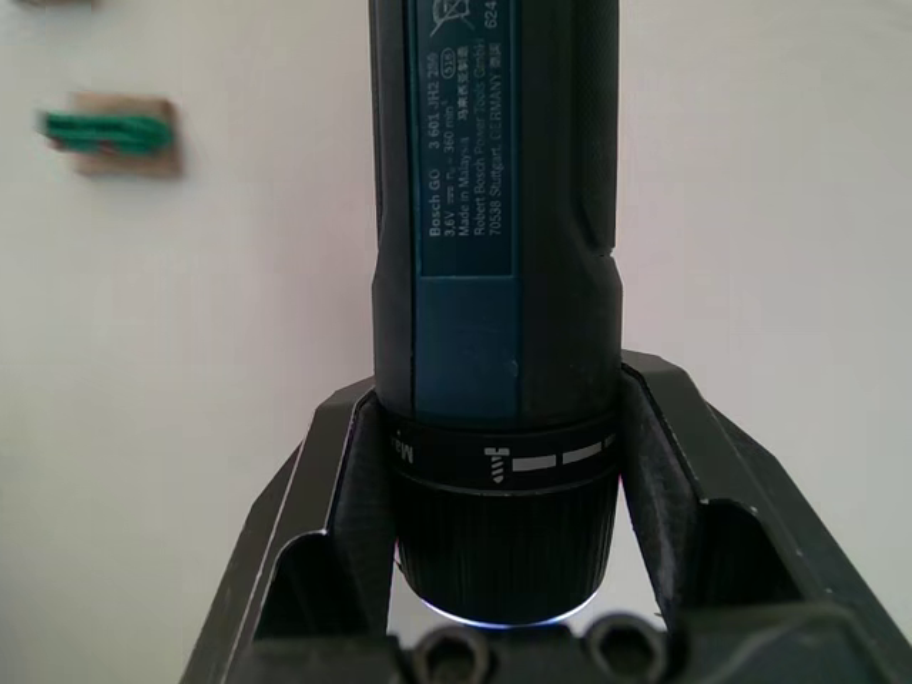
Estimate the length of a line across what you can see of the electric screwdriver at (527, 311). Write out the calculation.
Real size ≈ 3.5 cm
Opposite edges: (373, 313), (620, 311)
Apparent size = √((620 - 373)² + (313 - 311)²) = 247 px
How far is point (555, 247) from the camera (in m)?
0.071
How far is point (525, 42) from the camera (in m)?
0.066
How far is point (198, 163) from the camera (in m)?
0.201
